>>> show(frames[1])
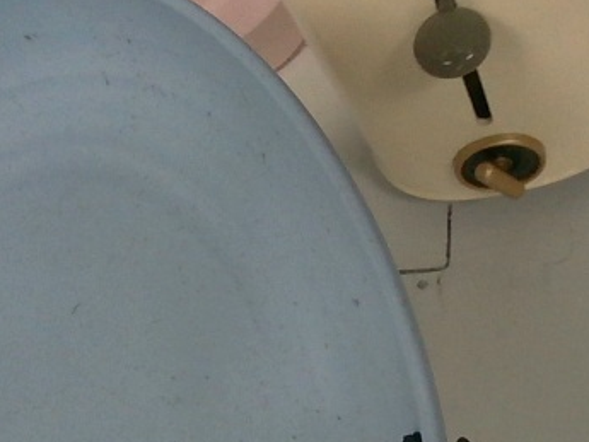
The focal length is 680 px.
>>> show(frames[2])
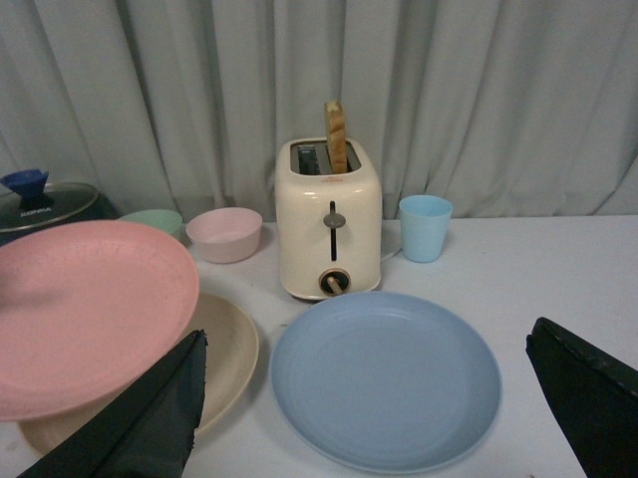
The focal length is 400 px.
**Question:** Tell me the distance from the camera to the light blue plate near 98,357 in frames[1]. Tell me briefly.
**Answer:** Maybe 14.3cm.

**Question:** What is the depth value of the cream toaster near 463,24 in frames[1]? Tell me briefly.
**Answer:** 22.2cm, roughly.

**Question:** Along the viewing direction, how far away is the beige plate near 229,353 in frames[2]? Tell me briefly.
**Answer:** About 43.5cm.

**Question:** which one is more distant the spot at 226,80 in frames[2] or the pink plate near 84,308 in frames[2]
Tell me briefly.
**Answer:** the spot at 226,80 in frames[2]

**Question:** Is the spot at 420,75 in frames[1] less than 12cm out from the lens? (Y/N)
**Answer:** N

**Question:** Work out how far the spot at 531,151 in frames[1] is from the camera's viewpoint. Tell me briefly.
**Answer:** The spot at 531,151 in frames[1] sits about 28.6cm away.

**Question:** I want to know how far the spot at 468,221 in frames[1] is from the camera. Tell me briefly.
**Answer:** The spot at 468,221 in frames[1] sits about 33.6cm away.

